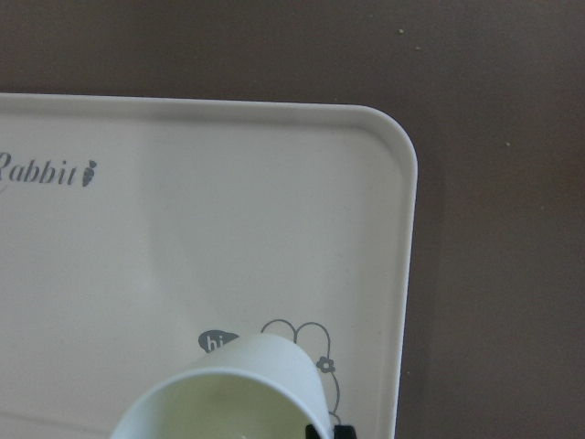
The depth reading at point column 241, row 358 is 202mm.
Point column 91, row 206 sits 262mm from the camera.
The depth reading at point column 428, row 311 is 234mm.
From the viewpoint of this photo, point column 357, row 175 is 235mm away.
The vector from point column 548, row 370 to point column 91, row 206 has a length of 279mm.
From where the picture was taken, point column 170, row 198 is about 254mm away.
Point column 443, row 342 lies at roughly 234mm from the camera.
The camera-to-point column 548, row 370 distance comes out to 226mm.
